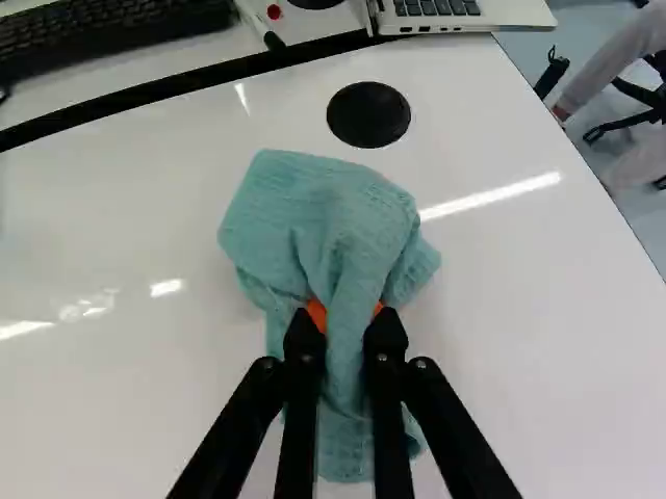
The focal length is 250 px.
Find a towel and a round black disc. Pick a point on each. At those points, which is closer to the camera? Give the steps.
Towel: at (315, 255), depth ~ 14.8 cm
Round black disc: at (368, 114), depth ~ 26.6 cm
Comparison: 14.8 < 26.6
Answer: towel
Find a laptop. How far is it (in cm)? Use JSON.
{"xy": [396, 16], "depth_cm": 28.5}
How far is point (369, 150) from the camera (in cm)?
25.6
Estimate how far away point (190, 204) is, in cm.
24.0
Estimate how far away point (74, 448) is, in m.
0.179
